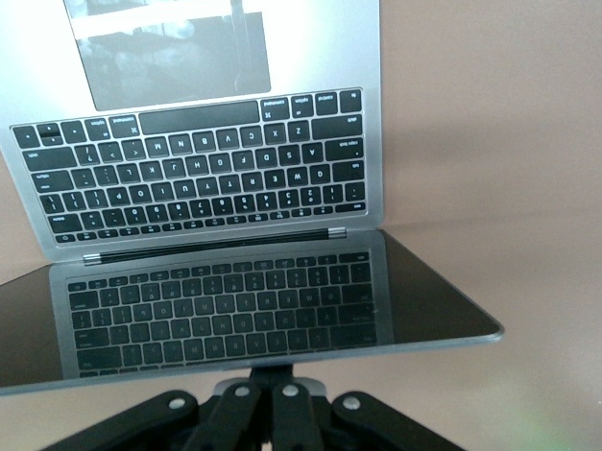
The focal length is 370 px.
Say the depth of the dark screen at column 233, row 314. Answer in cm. 21.8
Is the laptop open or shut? The laptop is open.
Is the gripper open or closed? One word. Closed
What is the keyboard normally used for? Typing text and commands
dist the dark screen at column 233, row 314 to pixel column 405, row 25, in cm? 24.4
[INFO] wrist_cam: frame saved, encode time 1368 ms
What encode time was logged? The logged encode time was 1368 ms.
